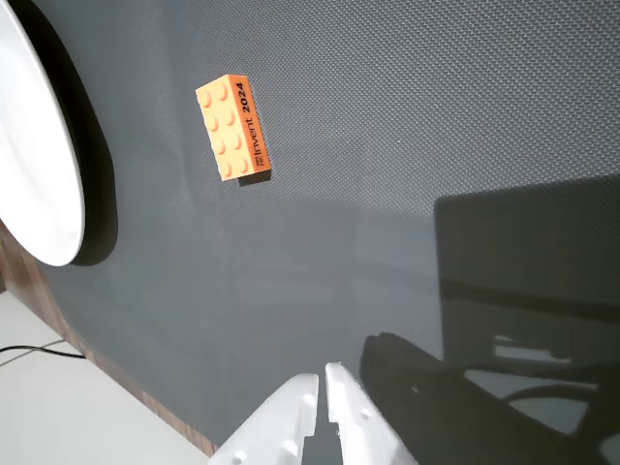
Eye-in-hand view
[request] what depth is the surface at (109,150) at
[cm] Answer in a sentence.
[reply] The range from the camera to the surface at (109,150) is 19.5 cm.
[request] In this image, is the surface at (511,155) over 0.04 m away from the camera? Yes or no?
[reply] yes
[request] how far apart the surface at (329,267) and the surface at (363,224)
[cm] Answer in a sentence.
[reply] The Euclidean distance from the surface at (329,267) to the surface at (363,224) measures 2.4 cm.
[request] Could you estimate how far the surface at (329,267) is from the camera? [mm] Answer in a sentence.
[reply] The z-distance from the camera to the surface at (329,267) is 129 mm.
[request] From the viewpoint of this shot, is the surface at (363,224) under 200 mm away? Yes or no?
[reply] yes
